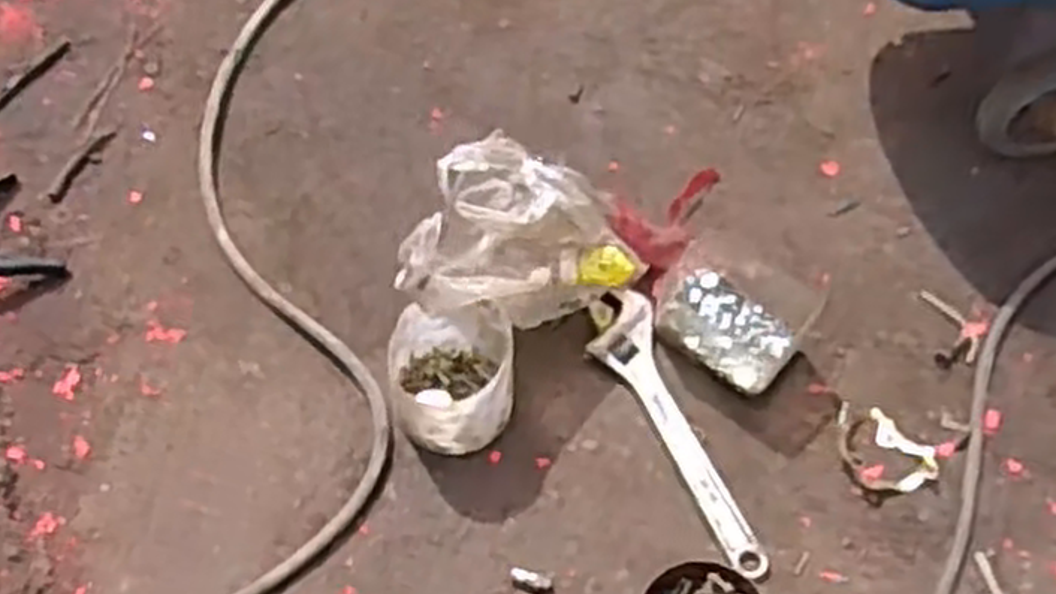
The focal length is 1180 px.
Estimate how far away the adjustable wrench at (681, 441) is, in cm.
101.4
